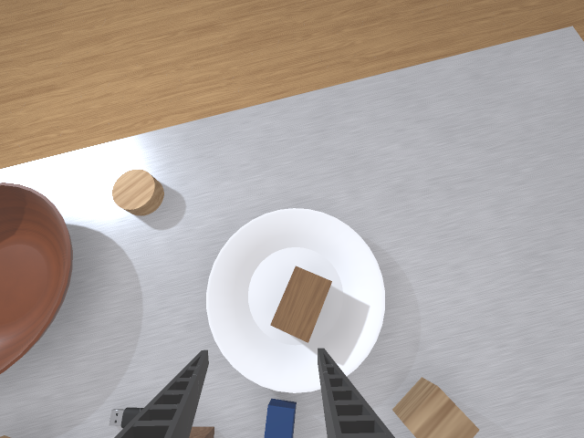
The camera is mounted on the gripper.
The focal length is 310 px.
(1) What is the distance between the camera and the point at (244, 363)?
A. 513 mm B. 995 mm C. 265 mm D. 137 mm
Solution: C.
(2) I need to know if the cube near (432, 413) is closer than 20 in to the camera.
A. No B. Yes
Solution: B.
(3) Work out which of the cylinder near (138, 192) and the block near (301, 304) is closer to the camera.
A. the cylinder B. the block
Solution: B.
